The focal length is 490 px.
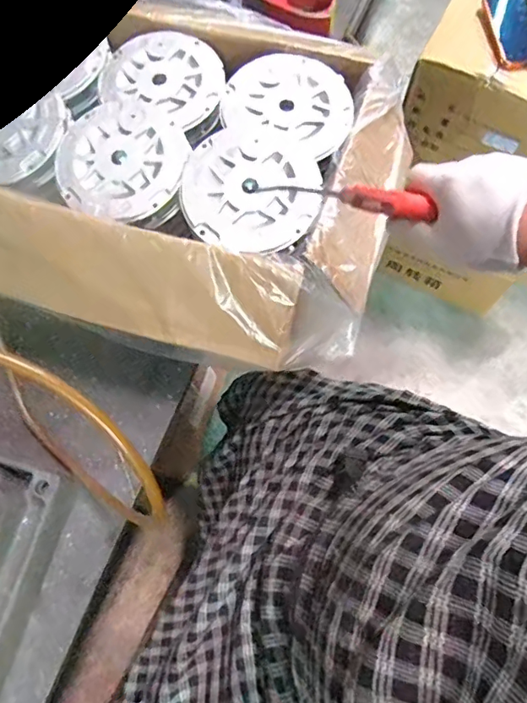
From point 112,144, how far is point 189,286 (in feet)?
0.57

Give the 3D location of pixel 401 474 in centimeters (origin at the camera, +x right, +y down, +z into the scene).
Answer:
(11.6, 10.4, 41.3)

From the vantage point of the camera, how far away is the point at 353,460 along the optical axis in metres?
0.49

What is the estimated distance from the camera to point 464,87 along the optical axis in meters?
0.82

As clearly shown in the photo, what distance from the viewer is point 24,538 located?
0.55 meters

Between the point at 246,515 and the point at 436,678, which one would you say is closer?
the point at 436,678

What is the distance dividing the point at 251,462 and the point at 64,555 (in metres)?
0.24

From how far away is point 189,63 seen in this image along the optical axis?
0.54 metres

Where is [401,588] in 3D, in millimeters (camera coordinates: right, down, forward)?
(82, 140, 289)

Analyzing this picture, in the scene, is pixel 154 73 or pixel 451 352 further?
pixel 451 352

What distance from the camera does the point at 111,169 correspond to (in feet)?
1.64

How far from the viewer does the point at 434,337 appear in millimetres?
1338

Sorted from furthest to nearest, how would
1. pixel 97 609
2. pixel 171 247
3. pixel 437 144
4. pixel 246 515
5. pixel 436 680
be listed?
1. pixel 437 144
2. pixel 97 609
3. pixel 246 515
4. pixel 171 247
5. pixel 436 680

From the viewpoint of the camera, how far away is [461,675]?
23.7 centimetres

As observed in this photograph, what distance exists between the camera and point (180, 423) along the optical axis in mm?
1029

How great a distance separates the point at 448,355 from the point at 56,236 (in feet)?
3.65

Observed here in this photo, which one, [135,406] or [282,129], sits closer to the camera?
[282,129]

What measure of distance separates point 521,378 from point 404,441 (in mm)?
940

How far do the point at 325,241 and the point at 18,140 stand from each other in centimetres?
34.0

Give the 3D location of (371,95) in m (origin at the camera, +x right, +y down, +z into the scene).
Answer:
(0.113, -0.269, 0.515)

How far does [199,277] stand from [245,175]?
0.374 feet

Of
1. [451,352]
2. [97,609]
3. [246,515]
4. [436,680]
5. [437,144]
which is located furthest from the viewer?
[451,352]

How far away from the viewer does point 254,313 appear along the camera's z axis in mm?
482
